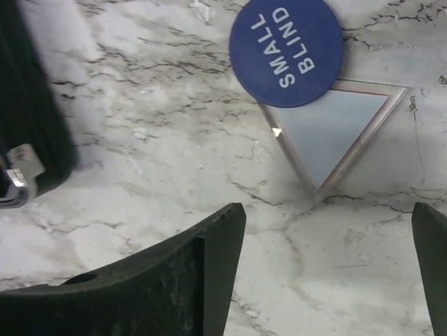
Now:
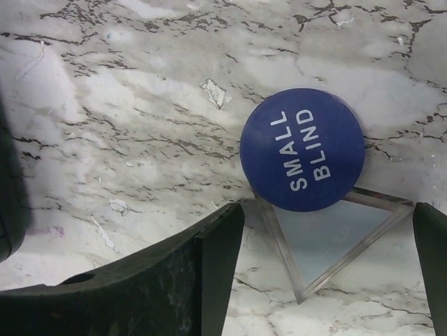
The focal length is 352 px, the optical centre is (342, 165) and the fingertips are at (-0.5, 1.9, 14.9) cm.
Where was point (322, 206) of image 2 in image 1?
[313, 99]
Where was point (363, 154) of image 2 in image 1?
[342, 46]
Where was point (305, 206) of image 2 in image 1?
[297, 100]
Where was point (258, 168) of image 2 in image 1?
[248, 72]
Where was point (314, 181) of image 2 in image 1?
[300, 75]
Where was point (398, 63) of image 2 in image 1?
out of view
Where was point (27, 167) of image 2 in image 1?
[66, 107]
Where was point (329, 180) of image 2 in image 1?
[314, 72]
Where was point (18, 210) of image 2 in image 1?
[65, 147]
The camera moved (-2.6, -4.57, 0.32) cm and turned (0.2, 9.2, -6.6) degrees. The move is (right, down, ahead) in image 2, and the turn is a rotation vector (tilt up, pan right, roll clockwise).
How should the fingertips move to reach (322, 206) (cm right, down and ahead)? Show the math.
Match in image 1: (313, 99)
Lens distortion: small
With the camera's turn undone = (313, 99) rotated by (-0.2, -9.2, 6.6) degrees = (263, 92)
Shift in y = 92 − 206 = -114 px
Pixels from centre = 92 − 165 = -73 px
Depth = (focal length × move down − pixels from centre × move ahead) ÷ shift = (352 × (-4.57) − (-73) × 0.32) ÷ (-114) = (-1608.64 − (-23.36)) ÷ (-114) = -1585.28 ÷ (-114) = 13.9 cm
Right of the camera = (x − centre x) × depth ÷ focal length = (322 − 342) × 13.9 ÷ 352 = -0.8 cm
Down from the camera = (y − centre y) × depth ÷ focal length = (206 − 165) × 13.9 ÷ 352 = 1.6 cm
From the fingertips = (right, down, depth) − fingertips = (-0.8, 1.6, 13.9) − (-0.5, 1.9, 14.9) = (-0.3, -0.3, -1.0) cm
Between the fingers? yes
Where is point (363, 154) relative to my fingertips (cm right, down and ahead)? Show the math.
Match in image 1: (342, 46)
Lens distortion: small
With the camera's turn undone = (342, 46) rotated by (-0.2, -9.2, 6.6) degrees = (299, 44)
Shift in y = 44 − 154 = -110 px
Pixels from centre = 44 − 165 = -121 px
Depth = (focal length × move down − pixels from centre × move ahead) ÷ shift = (352 × (-4.57) − (-121) × 0.32) ÷ (-110) = (-1608.64 − (-38.72)) ÷ (-110) = -1569.92 ÷ (-110) = 14.3 cm
Right of the camera = (x − centre x) × depth ÷ focal length = (363 − 342) × 14.3 ÷ 352 = 0.9 cm
Down from the camera = (y − centre y) × depth ÷ focal length = (154 − 165) × 14.3 ÷ 352 = -0.4 cm
From the fingertips = (right, down, depth) − fingertips = (0.9, -0.4, 14.3) − (-0.5, 1.9, 14.9) = (1.4, -2.3, -0.6) cm
Between the fingers? no
